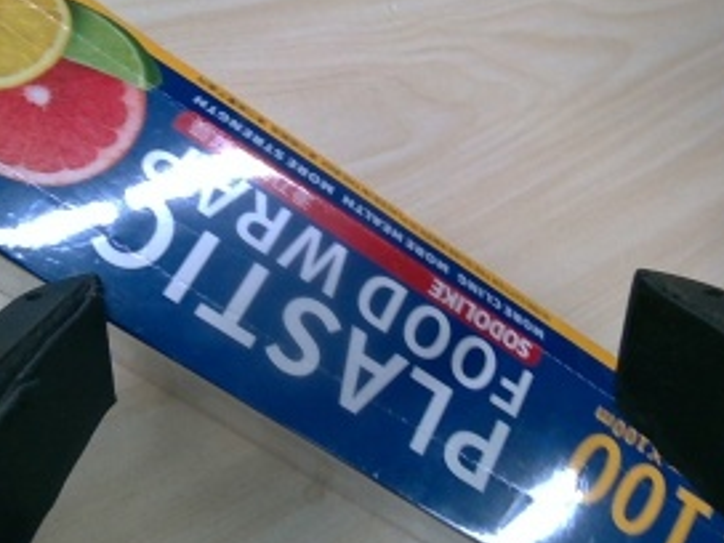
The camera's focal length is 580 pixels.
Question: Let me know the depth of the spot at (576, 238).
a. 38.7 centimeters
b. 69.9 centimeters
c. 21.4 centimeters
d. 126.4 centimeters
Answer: c

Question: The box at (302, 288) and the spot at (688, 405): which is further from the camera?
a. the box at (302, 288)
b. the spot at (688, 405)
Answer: a

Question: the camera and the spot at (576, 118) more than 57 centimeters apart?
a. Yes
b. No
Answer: b

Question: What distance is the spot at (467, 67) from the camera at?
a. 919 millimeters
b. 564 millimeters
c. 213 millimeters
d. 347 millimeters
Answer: c

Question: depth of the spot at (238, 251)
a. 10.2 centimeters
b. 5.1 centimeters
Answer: a

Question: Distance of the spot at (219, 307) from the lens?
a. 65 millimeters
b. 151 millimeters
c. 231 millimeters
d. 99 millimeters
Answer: d

